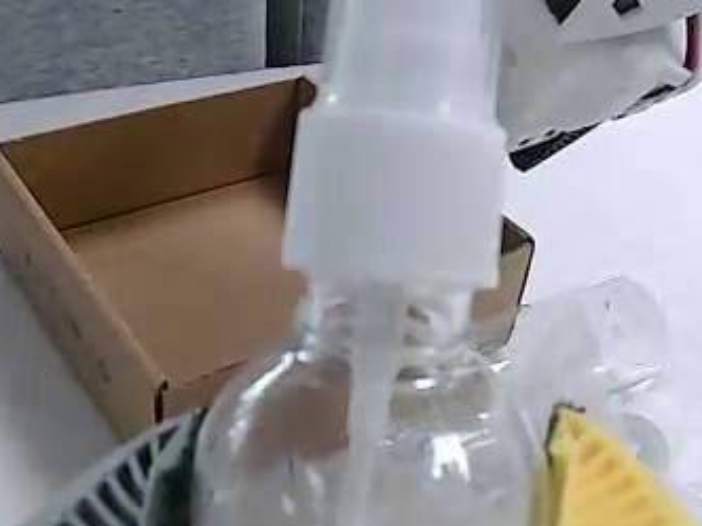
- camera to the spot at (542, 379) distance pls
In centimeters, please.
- It's about 36.7 cm away.
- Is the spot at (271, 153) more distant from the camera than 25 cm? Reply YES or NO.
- YES.
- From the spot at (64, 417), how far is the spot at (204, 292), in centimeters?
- Close to 8.2 cm.
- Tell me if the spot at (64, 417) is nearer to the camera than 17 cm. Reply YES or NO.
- NO.
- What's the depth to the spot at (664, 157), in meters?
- Depth: 0.518 m.
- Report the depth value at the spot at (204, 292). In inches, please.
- I'd say 15.4 in.
